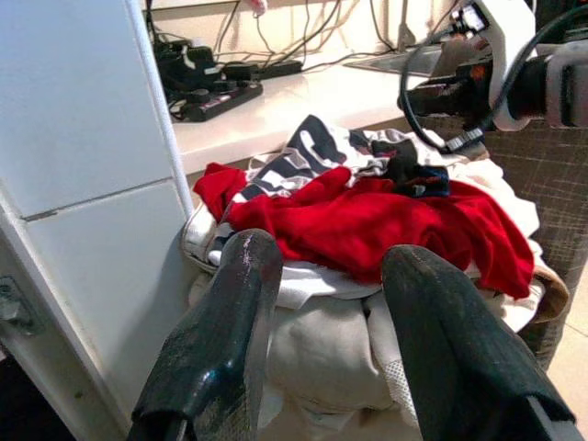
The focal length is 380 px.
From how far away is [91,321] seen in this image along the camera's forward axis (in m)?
0.31

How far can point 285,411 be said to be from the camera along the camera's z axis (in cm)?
31.0

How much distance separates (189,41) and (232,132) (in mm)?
394

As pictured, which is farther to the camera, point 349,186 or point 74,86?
point 349,186

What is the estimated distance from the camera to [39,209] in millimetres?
261

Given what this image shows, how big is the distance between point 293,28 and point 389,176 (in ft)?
2.76

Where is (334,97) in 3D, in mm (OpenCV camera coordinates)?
(74, -248, 727)

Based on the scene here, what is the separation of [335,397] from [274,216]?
0.14 m

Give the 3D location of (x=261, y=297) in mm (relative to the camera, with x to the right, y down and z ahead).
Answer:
(-7, 14, 73)

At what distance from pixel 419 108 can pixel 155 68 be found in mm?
227

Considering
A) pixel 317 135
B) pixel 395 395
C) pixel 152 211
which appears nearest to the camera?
pixel 395 395

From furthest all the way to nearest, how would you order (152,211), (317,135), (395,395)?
1. (317,135)
2. (152,211)
3. (395,395)

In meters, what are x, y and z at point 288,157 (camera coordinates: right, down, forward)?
(-0.010, -0.075, 0.422)

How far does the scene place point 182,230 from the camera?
0.33 metres

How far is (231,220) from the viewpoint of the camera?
0.964 feet

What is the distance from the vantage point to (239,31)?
0.96 metres

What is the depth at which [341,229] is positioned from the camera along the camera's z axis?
0.28 meters

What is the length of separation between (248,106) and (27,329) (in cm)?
53.8

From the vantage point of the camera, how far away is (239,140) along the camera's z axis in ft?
1.71

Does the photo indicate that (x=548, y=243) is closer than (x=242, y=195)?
No

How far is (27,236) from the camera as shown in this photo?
0.26 metres

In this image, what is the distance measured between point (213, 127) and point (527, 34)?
17.25 inches

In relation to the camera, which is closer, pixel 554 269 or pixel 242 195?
pixel 242 195
